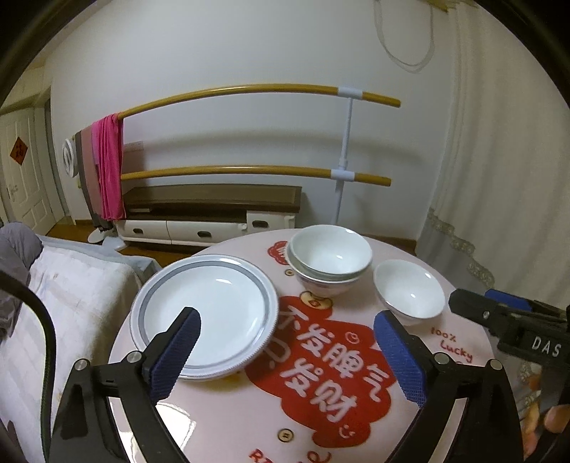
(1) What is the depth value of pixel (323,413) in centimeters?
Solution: About 20 centimetres
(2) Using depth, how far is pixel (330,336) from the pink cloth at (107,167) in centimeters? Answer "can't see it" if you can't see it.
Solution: About 177 centimetres
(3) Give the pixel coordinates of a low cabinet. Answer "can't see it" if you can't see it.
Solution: (209,213)
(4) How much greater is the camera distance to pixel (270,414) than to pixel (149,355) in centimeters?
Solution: About 13 centimetres
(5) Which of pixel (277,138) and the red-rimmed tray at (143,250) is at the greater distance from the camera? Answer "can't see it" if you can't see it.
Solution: can't see it
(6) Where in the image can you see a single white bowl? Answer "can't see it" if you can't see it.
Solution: (409,290)
